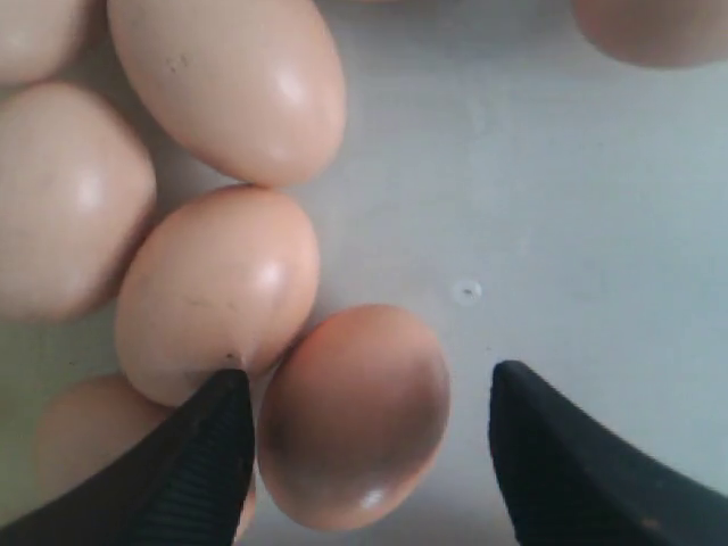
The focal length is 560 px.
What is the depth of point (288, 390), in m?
0.120
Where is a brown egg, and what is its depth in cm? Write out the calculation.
Location: (355, 412)
Edges: (280, 506), (431, 330)
Span in the image = √((431 - 280)² + (506 - 330)²) = 232 px
True span ≈ 5.1 cm
Depth = focal length × true span / span in the image = 560 × 5.1 / 232 = 12.3 cm
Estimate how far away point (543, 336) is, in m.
0.161
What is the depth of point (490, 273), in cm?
15.9
